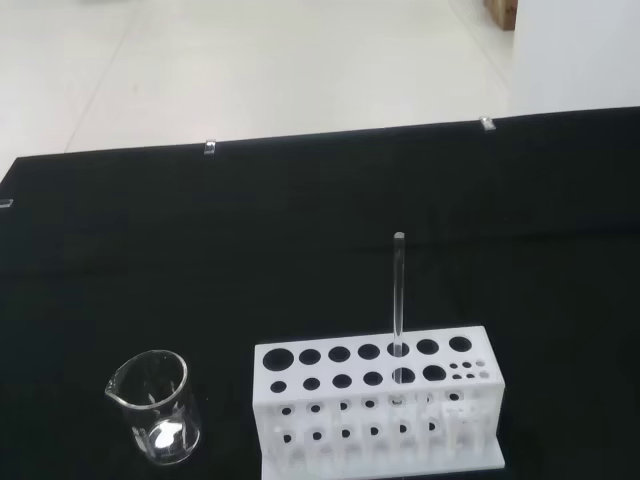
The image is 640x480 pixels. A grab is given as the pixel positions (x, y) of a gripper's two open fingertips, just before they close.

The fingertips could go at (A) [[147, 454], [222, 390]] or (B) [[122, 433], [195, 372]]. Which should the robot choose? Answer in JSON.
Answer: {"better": "B", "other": "slips"}

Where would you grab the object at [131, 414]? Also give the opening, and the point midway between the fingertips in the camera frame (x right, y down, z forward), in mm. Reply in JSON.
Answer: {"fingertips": [[105, 419], [198, 379]], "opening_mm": 90, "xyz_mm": [-161, 151, 584]}

